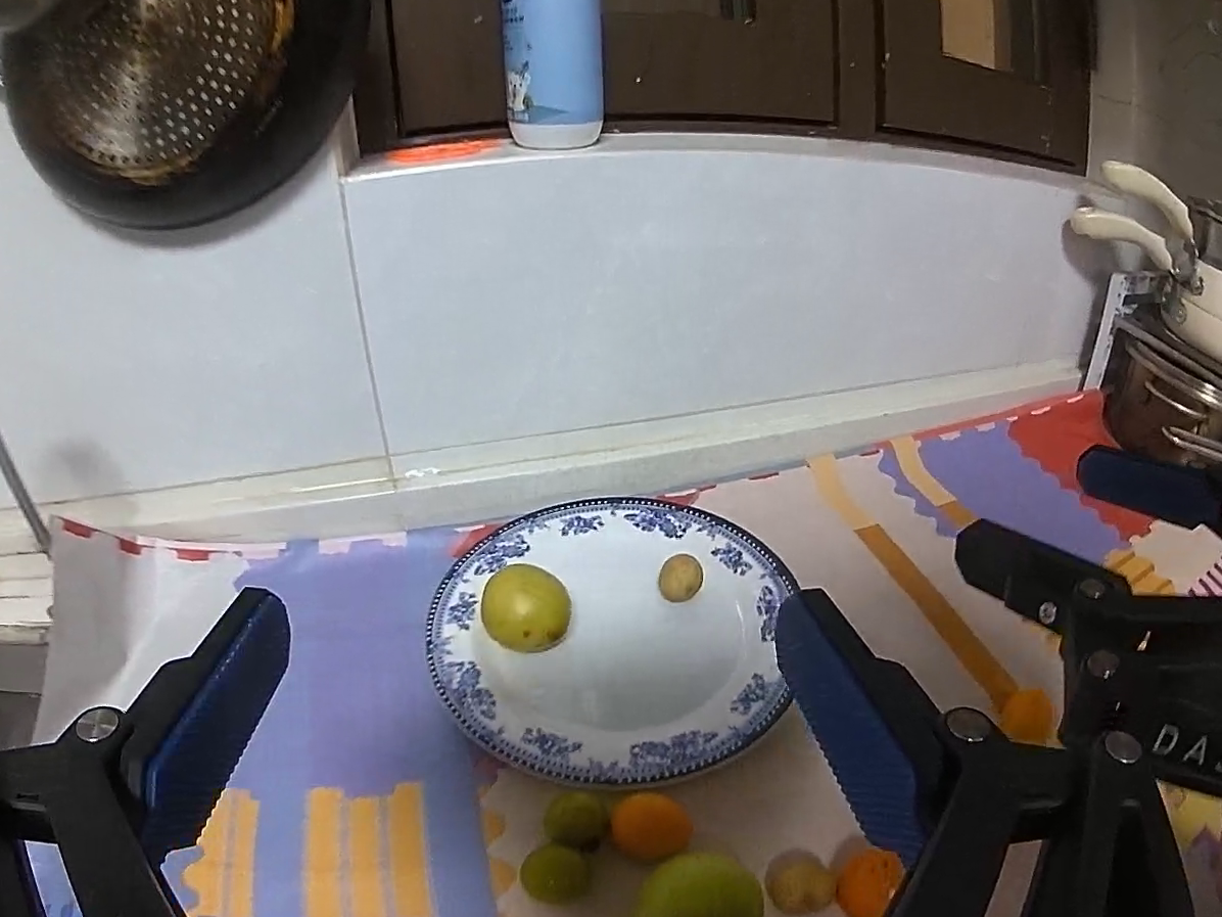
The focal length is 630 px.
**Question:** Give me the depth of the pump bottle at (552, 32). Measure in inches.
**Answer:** Approximately 12.2 inches.

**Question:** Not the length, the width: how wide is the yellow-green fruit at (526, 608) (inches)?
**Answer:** The yellow-green fruit at (526, 608): about 1.9 inches.

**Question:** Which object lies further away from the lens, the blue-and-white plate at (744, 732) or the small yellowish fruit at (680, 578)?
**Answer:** The small yellowish fruit is more distant.

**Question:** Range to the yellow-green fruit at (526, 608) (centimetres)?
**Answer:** That's 31.7 centimetres.

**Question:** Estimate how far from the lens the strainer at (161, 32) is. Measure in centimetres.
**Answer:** Roughly 22.6 centimetres.

